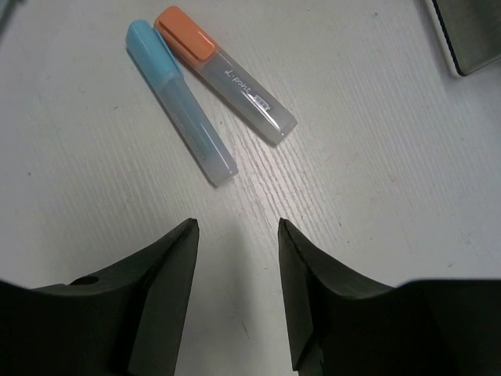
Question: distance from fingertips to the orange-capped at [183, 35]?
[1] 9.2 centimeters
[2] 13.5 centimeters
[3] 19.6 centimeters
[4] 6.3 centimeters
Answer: [2] 13.5 centimeters

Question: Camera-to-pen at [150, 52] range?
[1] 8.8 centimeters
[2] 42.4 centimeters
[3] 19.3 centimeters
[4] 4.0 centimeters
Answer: [3] 19.3 centimeters

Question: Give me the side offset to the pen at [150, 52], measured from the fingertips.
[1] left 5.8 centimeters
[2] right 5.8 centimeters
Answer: [1] left 5.8 centimeters

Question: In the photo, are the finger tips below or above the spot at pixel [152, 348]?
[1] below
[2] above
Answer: [2] above

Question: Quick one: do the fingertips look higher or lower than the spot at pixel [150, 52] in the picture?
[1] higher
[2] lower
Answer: [2] lower

